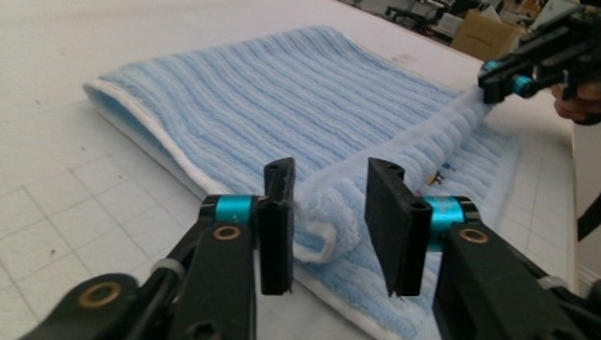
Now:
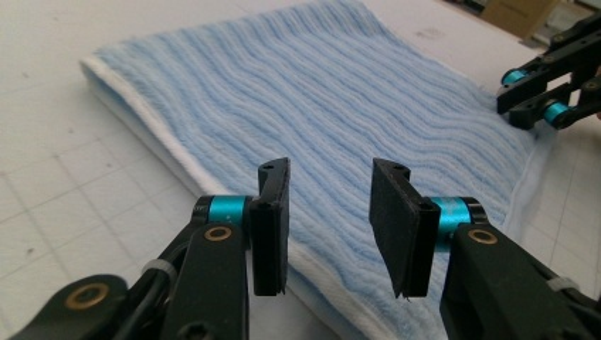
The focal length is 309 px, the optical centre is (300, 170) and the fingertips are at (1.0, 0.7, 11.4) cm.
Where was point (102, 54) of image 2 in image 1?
[108, 77]
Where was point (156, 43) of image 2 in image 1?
[152, 63]
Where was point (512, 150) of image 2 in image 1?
[484, 152]
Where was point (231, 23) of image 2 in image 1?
[215, 44]
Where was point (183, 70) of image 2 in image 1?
[176, 83]
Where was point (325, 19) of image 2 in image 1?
[298, 40]
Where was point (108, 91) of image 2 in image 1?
[115, 110]
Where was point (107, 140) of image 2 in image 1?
[116, 156]
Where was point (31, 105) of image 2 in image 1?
[45, 128]
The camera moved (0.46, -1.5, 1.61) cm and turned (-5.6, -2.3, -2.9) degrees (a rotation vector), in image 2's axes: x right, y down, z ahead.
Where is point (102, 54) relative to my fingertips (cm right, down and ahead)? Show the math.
Same point in image 1: (108, 77)
Lens distortion: small
Without the rotation = (108, 77) rotated by (5.6, 2.3, 2.9) degrees = (124, 36)
Parallax in x = 124 − 102 = 22 px
Pixels from centre = 124 − 300 = -176 px
Depth = (focal length × move right − pixels from centre × move ahead) / parallax = (309 × 0.46 − (-176) × 1.61) / 22 = (142.14 − (-283.36)) / 22 = 425.5 / 22 = 19.3 cm
Right of the camera = (x − centre x) × depth / focal length = (102 − 300) × 19.3 / 309 = -12.4 cm
Down from the camera = (y − centre y) × depth / focal length = (54 − 170) × 19.3 / 309 = -7.2 cm
From the fingertips = (right, down, depth) − fingertips = (-12.4, -7.2, 19.3) − (1.0, 0.7, 11.4) = (-13.4, -7.9, 7.9) cm
Would closing now pinch that exact spot? no
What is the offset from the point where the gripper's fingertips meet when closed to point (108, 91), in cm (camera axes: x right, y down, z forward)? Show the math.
Same point in image 1: (115, 110)
Lens distortion: small
Without the rotation = (115, 110) rotated by (5.6, 2.3, 2.9) degrees = (131, 71)
Parallax in x = 131 − 108 = 23 px
Pixels from centre = 131 − 300 = -169 px
Depth = (focal length × move right − pixels from centre × move ahead) / parallax = (309 × 0.46 − (-169) × 1.61) / 23 = (142.14 − (-272.09)) / 23 = 414.23 / 23 = 18.0 cm
Right of the camera = (x − centre x) × depth / focal length = (108 − 300) × 18.0 / 309 = -11.2 cm
Down from the camera = (y − centre y) × depth / focal length = (91 − 170) × 18.0 / 309 = -4.6 cm
From the fingertips = (right, down, depth) − fingertips = (-11.2, -4.6, 18.0) − (1.0, 0.7, 11.4) = (-12.2, -5.3, 6.6) cm
Would closing now pinch that exact spot? no
